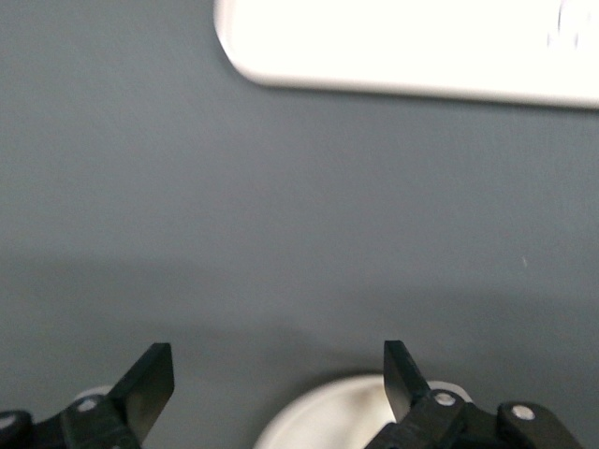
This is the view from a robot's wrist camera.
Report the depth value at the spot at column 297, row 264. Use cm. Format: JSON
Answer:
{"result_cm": 27.2}
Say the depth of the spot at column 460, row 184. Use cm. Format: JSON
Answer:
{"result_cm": 25.8}
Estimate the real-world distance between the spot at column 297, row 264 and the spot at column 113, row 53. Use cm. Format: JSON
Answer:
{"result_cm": 20.6}
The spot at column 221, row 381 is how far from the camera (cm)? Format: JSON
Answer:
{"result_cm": 28.7}
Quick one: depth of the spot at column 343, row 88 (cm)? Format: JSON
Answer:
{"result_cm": 25.4}
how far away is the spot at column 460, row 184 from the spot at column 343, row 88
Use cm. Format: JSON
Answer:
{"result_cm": 10.8}
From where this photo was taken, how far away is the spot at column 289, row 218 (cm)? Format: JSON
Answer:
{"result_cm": 26.9}
